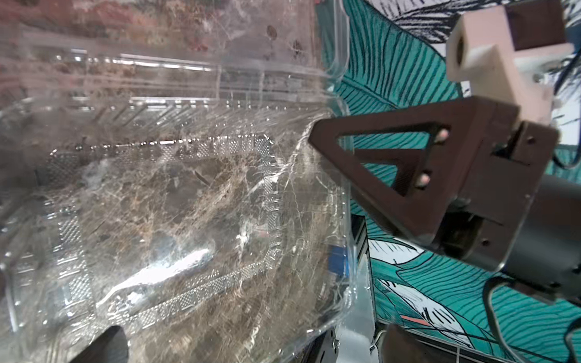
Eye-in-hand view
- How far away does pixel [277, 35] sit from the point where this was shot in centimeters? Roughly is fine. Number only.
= 26
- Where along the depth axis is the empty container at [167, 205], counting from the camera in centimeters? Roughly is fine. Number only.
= 15
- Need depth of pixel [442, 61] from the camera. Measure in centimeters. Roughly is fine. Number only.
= 37
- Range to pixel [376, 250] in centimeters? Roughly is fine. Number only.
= 57
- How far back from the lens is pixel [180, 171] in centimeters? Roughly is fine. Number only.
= 16
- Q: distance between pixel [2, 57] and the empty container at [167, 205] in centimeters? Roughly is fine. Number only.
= 10
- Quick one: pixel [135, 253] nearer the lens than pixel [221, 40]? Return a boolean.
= True
